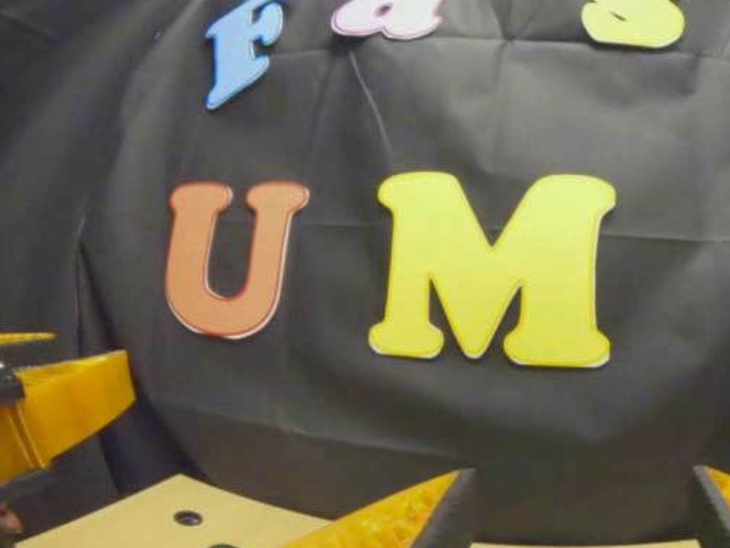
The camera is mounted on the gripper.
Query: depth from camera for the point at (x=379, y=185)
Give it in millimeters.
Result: It's roughly 725 millimeters from the lens.
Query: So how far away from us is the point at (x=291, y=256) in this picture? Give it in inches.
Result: Around 29.5 inches.
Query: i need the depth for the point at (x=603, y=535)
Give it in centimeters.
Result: 54.7 centimeters.
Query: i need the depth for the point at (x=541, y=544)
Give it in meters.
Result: The point at (x=541, y=544) sits about 0.582 meters away.
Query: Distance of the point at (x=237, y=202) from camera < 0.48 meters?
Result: no
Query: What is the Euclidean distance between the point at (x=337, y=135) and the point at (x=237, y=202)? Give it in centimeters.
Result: 22.0 centimeters
